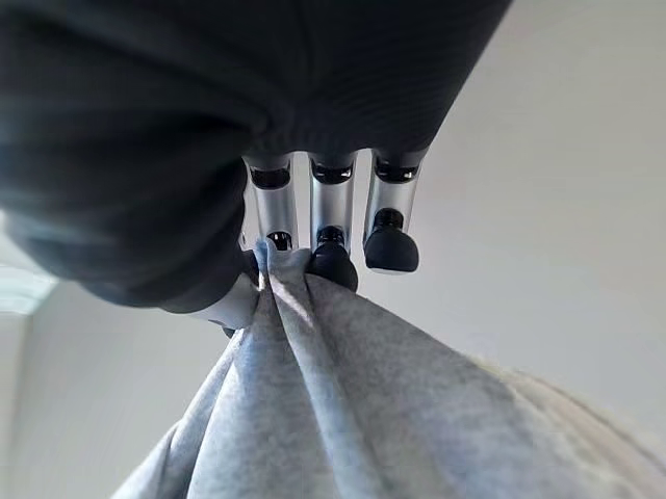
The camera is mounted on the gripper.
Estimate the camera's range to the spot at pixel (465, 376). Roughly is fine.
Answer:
82 millimetres
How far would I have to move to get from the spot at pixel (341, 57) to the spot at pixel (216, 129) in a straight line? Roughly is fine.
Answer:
25 millimetres
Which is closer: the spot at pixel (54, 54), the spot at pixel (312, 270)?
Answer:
the spot at pixel (54, 54)
